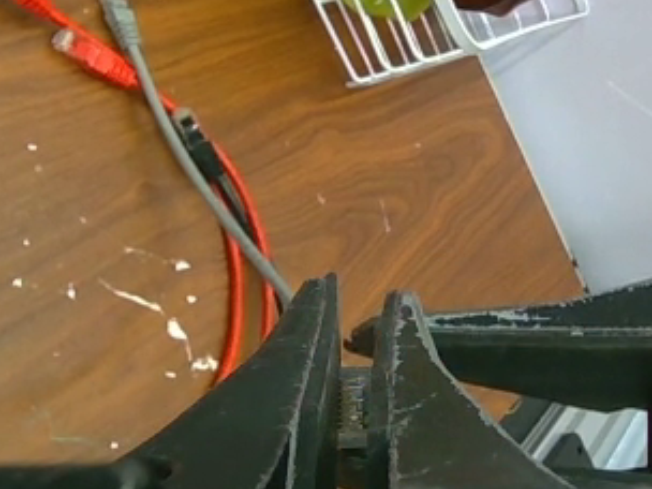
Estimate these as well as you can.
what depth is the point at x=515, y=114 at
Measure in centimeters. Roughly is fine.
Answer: 82
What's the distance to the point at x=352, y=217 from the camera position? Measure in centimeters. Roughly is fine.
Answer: 57
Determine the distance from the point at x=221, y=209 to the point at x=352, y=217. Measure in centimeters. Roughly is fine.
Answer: 12
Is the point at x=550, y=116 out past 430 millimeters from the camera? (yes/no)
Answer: Yes
